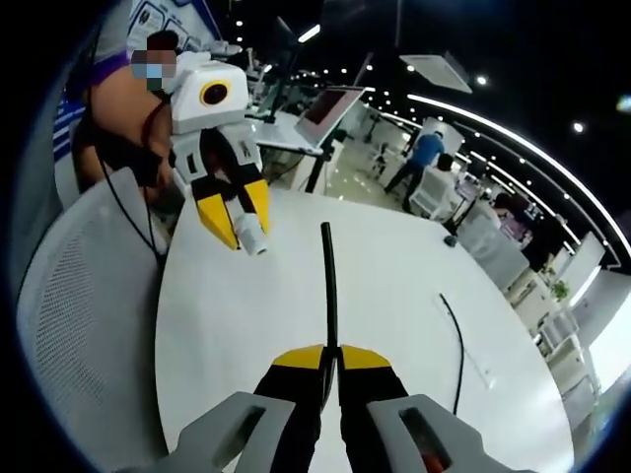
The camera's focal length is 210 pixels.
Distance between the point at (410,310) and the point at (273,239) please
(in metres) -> 0.332
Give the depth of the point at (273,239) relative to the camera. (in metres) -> 0.428
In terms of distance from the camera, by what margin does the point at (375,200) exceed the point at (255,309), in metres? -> 3.001
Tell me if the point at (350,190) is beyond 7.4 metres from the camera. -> no
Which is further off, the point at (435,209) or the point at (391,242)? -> point at (435,209)
